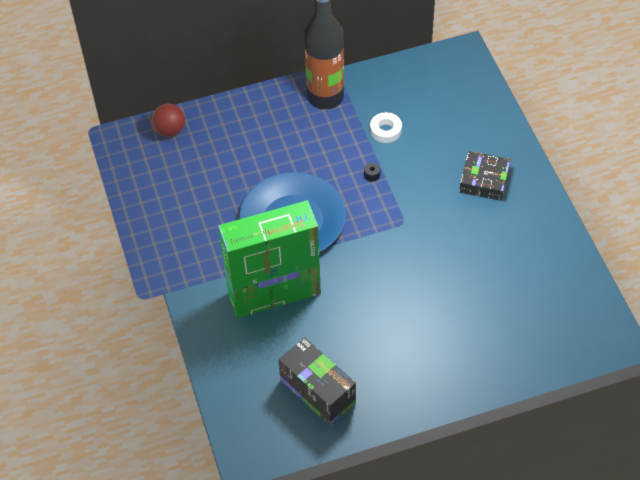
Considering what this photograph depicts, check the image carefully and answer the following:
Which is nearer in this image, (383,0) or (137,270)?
(137,270)

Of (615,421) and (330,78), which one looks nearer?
(615,421)

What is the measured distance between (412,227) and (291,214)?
33.6 cm

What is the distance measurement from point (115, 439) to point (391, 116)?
1.069 meters

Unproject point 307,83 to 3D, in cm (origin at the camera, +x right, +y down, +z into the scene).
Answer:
(-2.5, -31.6, 267.6)

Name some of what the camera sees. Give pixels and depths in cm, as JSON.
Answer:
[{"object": "box", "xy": [271, 258], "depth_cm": 230.9}]

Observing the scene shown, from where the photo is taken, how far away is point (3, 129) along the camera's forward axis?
368.5cm

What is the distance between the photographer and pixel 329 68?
2603mm

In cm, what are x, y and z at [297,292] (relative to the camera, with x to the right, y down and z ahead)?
(-4.1, 9.6, 242.7)

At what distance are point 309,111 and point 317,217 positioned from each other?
10.55 inches

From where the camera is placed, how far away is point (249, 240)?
7.419 feet

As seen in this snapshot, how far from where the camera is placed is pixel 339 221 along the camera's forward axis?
252.8cm

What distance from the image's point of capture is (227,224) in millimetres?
2281

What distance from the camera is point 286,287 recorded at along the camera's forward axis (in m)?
2.401

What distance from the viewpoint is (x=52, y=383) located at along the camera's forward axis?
323.2 centimetres

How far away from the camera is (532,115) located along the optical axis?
12.045 ft

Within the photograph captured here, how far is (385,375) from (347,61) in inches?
41.43

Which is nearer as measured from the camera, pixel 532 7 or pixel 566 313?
pixel 566 313
